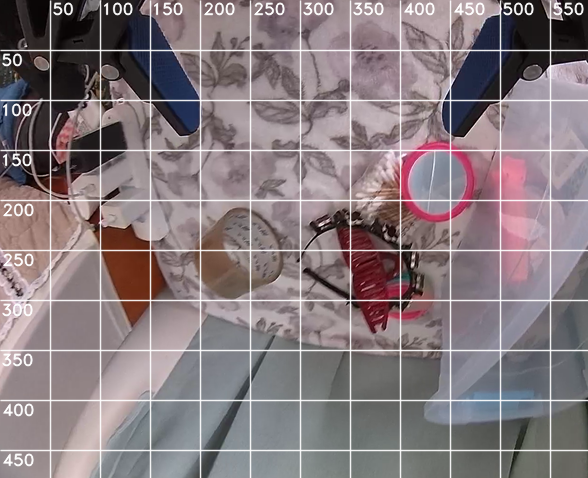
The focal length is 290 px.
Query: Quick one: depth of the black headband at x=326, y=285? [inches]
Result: 13.3 inches
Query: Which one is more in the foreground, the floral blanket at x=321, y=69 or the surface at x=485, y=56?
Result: The surface at x=485, y=56
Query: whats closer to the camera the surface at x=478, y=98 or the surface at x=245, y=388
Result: The surface at x=478, y=98
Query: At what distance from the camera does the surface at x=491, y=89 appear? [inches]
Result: 2.4 inches
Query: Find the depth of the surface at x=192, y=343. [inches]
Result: 17.7 inches
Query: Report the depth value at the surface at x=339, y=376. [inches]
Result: 16.2 inches
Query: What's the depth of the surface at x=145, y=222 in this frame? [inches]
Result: 13.1 inches
